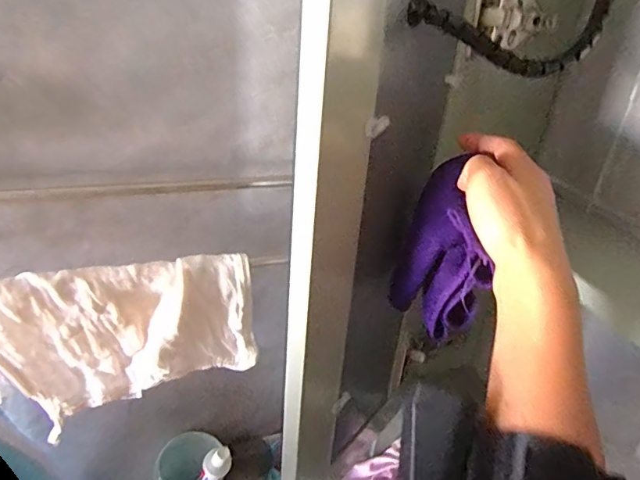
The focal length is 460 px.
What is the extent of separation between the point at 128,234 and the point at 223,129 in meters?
0.139

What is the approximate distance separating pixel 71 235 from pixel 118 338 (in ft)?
0.385

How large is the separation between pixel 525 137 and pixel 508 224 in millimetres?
271

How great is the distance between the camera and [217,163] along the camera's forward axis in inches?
17.18

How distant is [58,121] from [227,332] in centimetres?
22.7

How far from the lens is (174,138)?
0.419m

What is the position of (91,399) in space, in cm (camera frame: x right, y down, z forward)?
(-19.4, 13.6, 39.2)

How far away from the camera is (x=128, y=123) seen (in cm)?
40.3

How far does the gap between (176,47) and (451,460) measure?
36.1cm

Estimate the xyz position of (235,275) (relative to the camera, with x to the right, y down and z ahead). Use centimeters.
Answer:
(-7.0, 2.9, 38.4)

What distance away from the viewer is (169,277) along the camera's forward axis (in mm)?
367

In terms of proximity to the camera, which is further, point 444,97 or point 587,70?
point 587,70

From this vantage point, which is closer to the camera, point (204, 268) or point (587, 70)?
point (204, 268)

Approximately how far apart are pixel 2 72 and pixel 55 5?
66mm

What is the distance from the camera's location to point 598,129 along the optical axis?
42.7 centimetres

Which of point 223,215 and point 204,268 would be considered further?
point 223,215

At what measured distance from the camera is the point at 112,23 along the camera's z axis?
0.367 metres

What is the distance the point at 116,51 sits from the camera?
0.377 meters

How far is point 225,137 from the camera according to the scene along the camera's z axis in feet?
1.406

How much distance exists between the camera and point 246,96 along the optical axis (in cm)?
41.5

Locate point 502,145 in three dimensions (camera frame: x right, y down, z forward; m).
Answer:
(0.127, -0.066, 0.323)
